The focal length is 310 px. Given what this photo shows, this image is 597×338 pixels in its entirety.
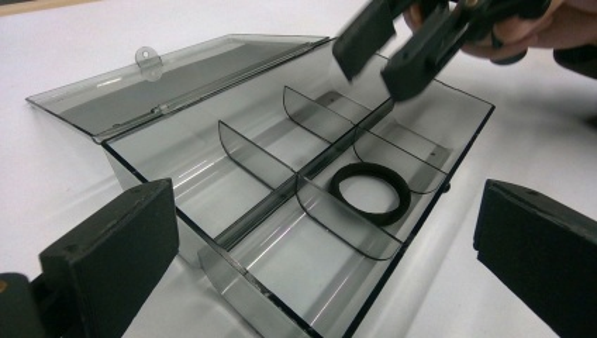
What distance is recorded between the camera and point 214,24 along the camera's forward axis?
337 millimetres

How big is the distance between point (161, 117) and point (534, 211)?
147 mm

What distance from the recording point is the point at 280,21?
1.197ft

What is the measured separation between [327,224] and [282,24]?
28.1 cm

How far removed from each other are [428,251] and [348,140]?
0.260ft

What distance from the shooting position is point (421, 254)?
164mm

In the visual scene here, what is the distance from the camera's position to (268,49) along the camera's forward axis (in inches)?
12.06

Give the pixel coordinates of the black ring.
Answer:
[371, 192]

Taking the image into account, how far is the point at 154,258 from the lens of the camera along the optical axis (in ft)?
0.242

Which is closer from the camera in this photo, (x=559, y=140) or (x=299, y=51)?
(x=299, y=51)

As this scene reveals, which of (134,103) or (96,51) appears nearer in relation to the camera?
(134,103)

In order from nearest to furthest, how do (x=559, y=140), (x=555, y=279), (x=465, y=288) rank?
(x=555, y=279)
(x=465, y=288)
(x=559, y=140)

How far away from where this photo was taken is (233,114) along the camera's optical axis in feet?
0.616

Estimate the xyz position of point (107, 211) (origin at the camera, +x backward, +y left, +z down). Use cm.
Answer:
(-6.7, 4.2, 0.9)

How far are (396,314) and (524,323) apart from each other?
0.206 ft

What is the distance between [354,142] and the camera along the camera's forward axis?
200 mm

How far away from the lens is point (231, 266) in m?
0.098

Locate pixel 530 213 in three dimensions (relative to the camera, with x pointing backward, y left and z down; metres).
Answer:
(-0.068, -0.052, 0.010)
